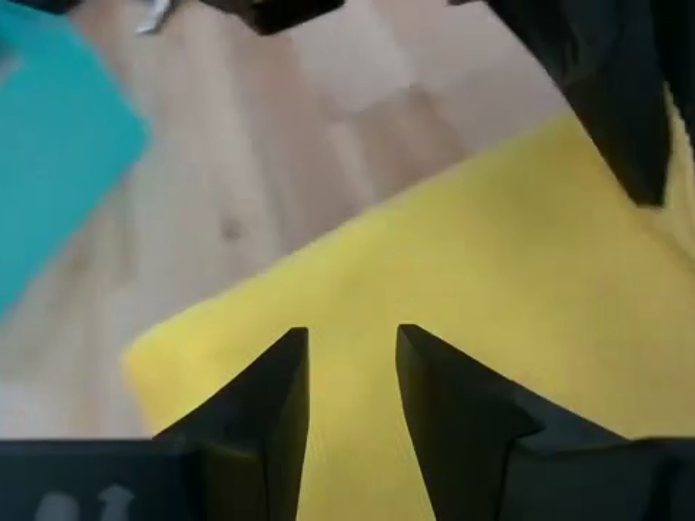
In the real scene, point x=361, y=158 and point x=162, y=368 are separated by 116mm, point to point.
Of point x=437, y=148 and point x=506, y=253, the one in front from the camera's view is point x=506, y=253.
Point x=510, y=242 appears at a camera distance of 149mm.
